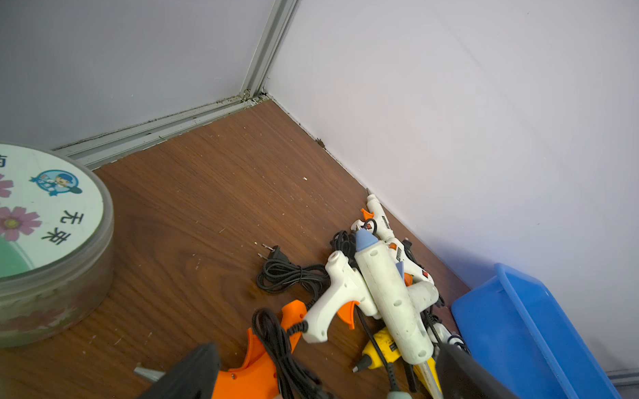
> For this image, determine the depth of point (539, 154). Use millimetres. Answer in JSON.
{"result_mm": 435}
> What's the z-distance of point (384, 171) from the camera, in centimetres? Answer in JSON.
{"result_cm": 56.1}
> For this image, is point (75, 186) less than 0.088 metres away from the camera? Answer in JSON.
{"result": false}
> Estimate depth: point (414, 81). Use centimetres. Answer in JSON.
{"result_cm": 46.3}
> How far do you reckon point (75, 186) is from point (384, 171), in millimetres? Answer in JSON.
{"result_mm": 523}
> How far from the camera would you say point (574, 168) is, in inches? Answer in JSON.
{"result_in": 16.7}
